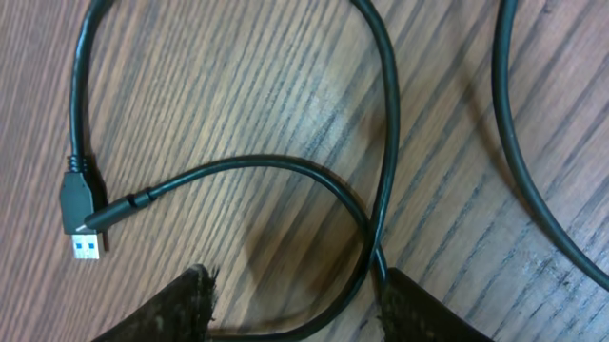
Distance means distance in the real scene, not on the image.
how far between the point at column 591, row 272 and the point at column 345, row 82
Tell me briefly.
About 10.2 centimetres.
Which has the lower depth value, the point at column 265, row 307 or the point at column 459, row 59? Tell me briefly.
That would be the point at column 459, row 59.
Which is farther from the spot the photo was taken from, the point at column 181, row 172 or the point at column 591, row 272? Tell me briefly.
The point at column 181, row 172 is further away.
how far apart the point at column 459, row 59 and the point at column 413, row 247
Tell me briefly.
6.7 centimetres
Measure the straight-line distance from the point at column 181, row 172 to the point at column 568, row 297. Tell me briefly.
They're about 15.0 centimetres apart.
